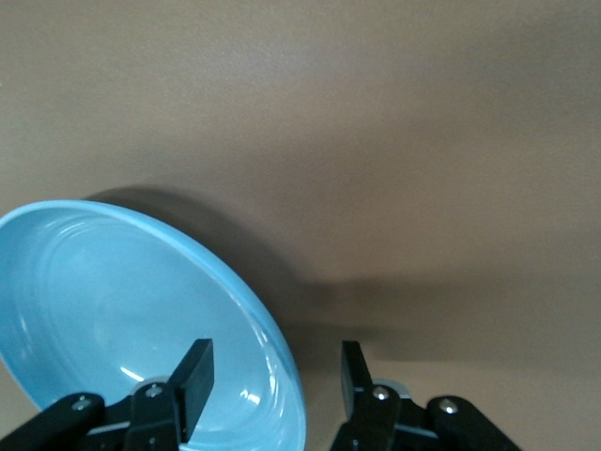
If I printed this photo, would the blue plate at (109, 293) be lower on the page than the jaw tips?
no
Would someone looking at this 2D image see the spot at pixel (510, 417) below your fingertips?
yes
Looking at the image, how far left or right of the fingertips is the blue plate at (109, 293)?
9.6 centimetres to the left
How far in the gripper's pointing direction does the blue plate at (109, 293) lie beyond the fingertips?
about 3.9 centimetres
